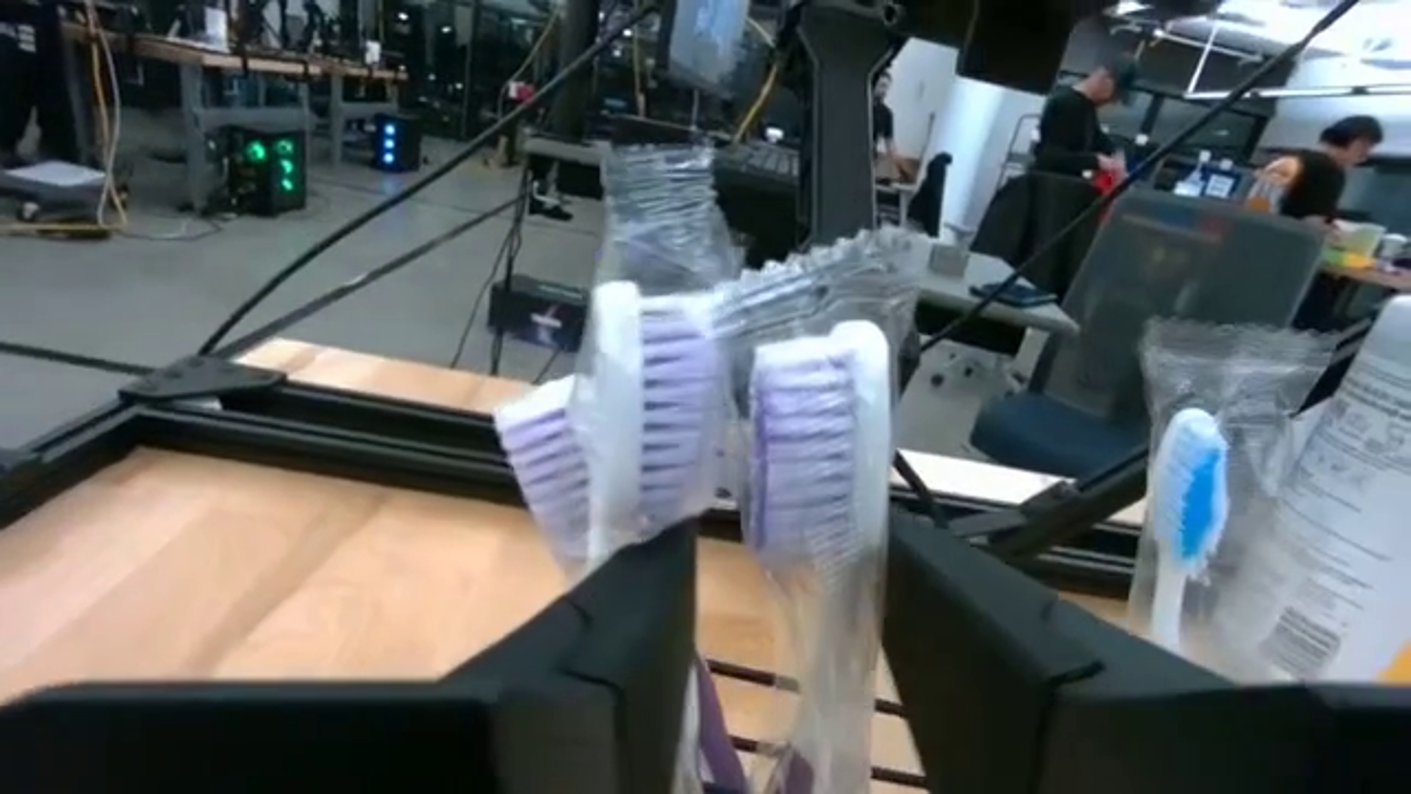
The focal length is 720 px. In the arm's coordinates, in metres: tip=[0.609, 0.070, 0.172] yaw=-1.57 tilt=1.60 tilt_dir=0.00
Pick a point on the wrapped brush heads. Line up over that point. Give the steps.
Wrapped brush heads: pixel (821, 451)
Spot straight below the gripper: below the image
Offset right in the image ~ 0.001 m
Offset up in the image ~ -0.009 m (measured parallel to the ground, though from here the point appears above the landing spot)
Image right, in the arm's axes = (cos(yaw), sin(yaw)) = (cos(-1.57), sin(-1.57)) = (0.001, -1.000)
Image up, in the arm's axes = (-sin(yaw), cos(yaw)) = (1.000, 0.001)
Move = offset right * image right + offset up * image up = 0.001 * (0.001, -1.000) + (-0.009) * (1.000, 0.001) = (-0.009, -0.001) m
Goal = tip + move = (0.609, 0.070) + (-0.009, -0.001) = (0.600, 0.069) m
Length of the move = sqrt((-0.009)**2 + (-0.001)**2) = 0.009 m
Lined up to begin with (within 0.02 m)? 0.009 < 0.02, so yes
